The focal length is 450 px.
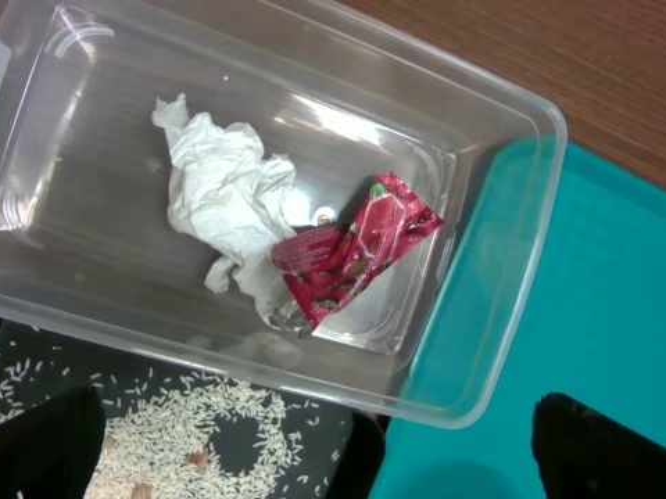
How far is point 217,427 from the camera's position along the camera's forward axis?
0.311 metres

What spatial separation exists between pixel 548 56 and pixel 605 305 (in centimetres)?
21.1

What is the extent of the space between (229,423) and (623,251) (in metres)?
0.348

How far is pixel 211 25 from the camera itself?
11.19 inches

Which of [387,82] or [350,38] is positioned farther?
[387,82]

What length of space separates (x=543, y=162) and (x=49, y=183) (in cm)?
29.8

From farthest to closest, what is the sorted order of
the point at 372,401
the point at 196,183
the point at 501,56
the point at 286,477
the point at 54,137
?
the point at 501,56 → the point at 286,477 → the point at 54,137 → the point at 196,183 → the point at 372,401

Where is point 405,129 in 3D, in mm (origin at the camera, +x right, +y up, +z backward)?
(53, 87, -329)

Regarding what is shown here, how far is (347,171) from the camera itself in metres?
0.323

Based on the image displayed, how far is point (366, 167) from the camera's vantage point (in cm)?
32.6

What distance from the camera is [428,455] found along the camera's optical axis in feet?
1.147

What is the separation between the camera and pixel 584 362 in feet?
1.246

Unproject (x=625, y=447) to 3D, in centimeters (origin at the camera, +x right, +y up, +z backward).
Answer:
(4.5, -3.1, -7.0)

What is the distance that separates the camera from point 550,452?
0.090 m

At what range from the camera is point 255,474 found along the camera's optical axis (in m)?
0.318

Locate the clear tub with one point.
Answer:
(516, 250)

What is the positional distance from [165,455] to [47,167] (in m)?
0.206
